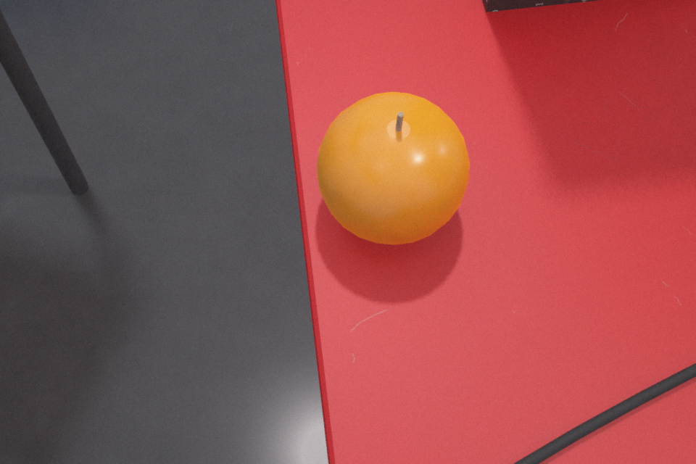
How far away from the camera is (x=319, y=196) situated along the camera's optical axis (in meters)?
0.380

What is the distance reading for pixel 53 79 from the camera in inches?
53.31

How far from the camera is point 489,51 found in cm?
42.2

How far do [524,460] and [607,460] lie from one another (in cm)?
3.5

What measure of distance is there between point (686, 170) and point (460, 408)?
16.5 centimetres

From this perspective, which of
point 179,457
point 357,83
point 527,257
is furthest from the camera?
point 179,457

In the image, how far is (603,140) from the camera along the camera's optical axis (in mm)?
399

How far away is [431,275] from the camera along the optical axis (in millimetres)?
363

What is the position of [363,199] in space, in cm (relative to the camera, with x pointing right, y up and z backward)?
(0.6, 1.3, -32.6)

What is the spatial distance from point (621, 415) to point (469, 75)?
18.1 centimetres

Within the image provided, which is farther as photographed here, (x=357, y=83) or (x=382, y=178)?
(x=357, y=83)

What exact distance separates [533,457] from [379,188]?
0.122m

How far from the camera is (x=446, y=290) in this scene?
36.0 cm

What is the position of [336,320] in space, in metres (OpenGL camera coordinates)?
(-0.005, -0.038, -0.352)

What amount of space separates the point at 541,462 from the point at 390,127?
5.76 inches

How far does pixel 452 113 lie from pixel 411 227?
9.4 centimetres

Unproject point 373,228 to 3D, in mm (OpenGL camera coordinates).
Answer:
(10, 2, -334)

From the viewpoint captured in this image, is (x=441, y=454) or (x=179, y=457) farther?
(x=179, y=457)

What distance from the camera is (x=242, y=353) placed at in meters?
1.148

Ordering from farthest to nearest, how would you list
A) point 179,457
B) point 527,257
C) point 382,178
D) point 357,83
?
point 179,457
point 357,83
point 527,257
point 382,178

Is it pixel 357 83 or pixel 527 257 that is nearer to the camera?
pixel 527 257

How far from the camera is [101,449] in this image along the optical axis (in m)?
1.082

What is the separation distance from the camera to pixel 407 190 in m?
0.322
